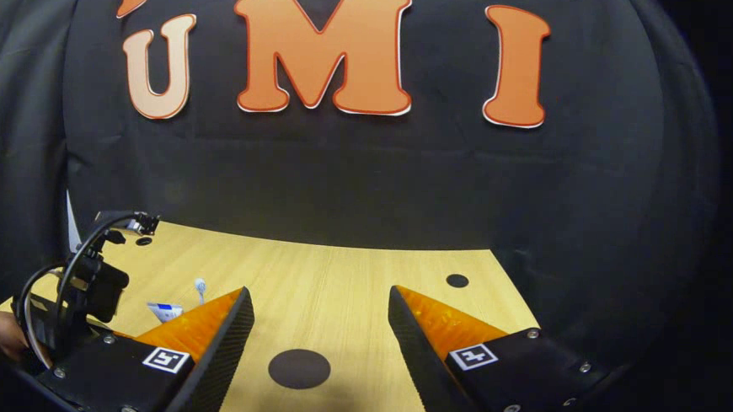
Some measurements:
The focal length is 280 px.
Depth of point (242, 1) from the viewer? [centimeters] Leave out the unit. -> 38.7
Depth of point (155, 270) from the viewer? [centimeters] Leave out the unit. -> 45.8
Depth of point (142, 284) from the viewer? [centimeters] Leave out the unit. -> 40.0
Depth of point (387, 38) from the viewer? [centimeters] Leave out the unit. -> 42.9
Depth of point (115, 195) from the viewer? [centimeters] Leave out the unit. -> 62.3
Depth of point (152, 179) from the viewer? [centimeters] Leave out the unit. -> 63.0
I want to know how far point (173, 64) is from the camera. [centimeters] Leave out the unit. -> 46.4
